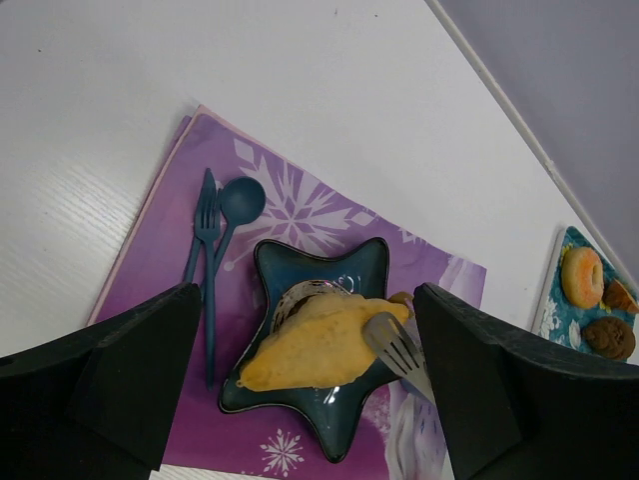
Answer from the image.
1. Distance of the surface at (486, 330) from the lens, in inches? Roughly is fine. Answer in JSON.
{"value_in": 4}
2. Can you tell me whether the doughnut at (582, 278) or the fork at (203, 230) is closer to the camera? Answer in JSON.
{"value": "fork"}
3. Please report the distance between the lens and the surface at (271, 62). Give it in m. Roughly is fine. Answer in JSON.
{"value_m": 0.39}
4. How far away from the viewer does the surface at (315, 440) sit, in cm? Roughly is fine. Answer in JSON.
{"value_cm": 38}
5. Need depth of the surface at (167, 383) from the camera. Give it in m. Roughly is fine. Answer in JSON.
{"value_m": 0.12}
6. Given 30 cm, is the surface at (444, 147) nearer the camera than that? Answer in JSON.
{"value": false}
